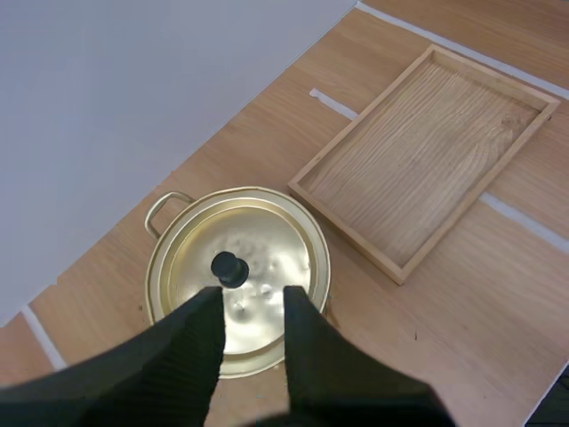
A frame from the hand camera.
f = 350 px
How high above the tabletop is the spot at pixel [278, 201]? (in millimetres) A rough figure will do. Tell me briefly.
It's 73 millimeters up.

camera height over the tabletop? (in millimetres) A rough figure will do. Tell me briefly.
The camera is at 356 millimeters.

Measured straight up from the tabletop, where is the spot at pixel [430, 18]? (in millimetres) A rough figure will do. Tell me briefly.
Its height is 0 millimeters.

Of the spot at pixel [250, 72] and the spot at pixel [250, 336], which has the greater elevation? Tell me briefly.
The spot at pixel [250, 336] is higher.

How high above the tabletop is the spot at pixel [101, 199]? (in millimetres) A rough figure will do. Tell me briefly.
Its height is 47 millimeters.

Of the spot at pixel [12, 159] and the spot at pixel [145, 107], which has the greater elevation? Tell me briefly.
It's the spot at pixel [12, 159].

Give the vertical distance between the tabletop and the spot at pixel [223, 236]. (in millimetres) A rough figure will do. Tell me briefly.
It's 71 millimeters up.

